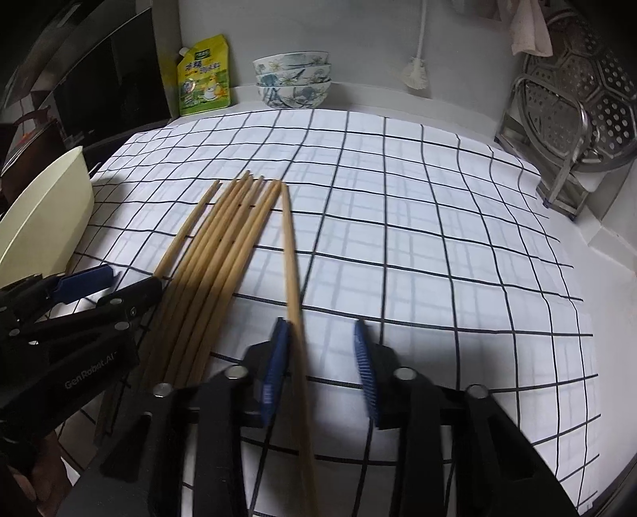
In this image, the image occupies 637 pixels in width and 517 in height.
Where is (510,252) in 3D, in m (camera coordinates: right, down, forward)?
(0.164, -0.016, 0.163)

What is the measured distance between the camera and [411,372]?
76mm

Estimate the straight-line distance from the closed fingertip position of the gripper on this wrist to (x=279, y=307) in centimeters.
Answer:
3.0

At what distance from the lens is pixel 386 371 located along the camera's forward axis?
8.0 centimetres

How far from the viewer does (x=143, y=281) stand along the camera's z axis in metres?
0.121

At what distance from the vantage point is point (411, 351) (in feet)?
0.398

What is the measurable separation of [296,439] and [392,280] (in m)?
0.106

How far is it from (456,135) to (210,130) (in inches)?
13.14

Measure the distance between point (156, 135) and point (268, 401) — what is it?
0.452m

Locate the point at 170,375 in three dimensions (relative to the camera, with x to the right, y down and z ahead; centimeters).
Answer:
(-8.1, 5.7, 10.7)

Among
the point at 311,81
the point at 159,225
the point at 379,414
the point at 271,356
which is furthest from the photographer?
the point at 311,81

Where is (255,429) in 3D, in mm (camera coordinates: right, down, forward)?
(-31, 76, 97)

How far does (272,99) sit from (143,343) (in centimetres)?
34.3

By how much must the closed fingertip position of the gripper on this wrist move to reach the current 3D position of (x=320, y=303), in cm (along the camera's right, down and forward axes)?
(-0.1, -1.8, 1.0)

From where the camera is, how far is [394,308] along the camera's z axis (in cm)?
13.7

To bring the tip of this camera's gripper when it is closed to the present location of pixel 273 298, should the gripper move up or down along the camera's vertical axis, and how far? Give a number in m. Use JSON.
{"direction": "up", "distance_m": 0.020}

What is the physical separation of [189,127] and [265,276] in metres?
0.319

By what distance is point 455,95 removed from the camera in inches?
12.35

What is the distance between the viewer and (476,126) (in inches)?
13.41

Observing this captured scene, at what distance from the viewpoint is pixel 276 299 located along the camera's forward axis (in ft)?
0.459

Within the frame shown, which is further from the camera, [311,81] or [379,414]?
[311,81]

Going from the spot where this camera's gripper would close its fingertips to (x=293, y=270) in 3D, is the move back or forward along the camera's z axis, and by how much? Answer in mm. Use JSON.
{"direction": "forward", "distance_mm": 21}

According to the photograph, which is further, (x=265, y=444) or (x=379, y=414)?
(x=265, y=444)

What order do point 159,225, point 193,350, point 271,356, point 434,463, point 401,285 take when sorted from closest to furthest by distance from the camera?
1. point 434,463
2. point 271,356
3. point 193,350
4. point 401,285
5. point 159,225

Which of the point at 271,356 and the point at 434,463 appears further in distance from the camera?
the point at 271,356

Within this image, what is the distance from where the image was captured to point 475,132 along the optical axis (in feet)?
1.146

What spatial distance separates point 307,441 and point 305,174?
0.210 meters
